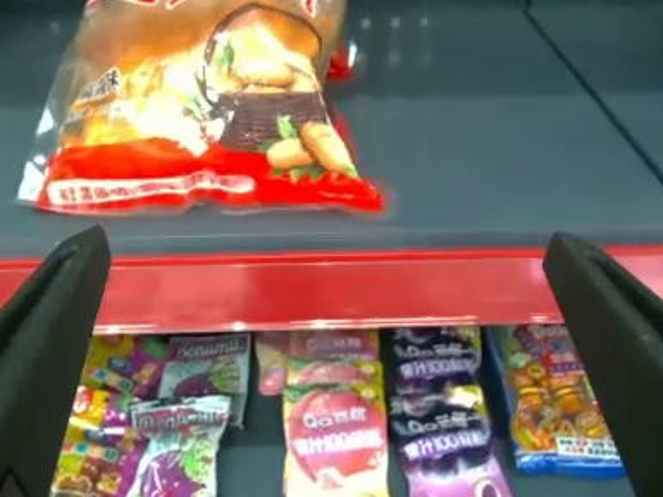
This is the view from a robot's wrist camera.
Say whether the red snack bag located at 204,93 is located less than 40 centimeters from the camera that shot this.

yes

What's the spatial distance between pixel 612,140 and the red snack bag located at 204,93? Tell me briefly.

Looks like 24.5 centimeters.

How much is the distance from pixel 607,458 to pixel 290,442? Tell me briefly.

Estimated: 33.8 centimeters.

Determine whether pixel 290,442 is positioned at a distance of less than 100 centimeters from the camera.

yes

Work out how far pixel 612,140 is from the camera's viewpoint. Answer in a sentence.

I'd say 36.2 centimeters.

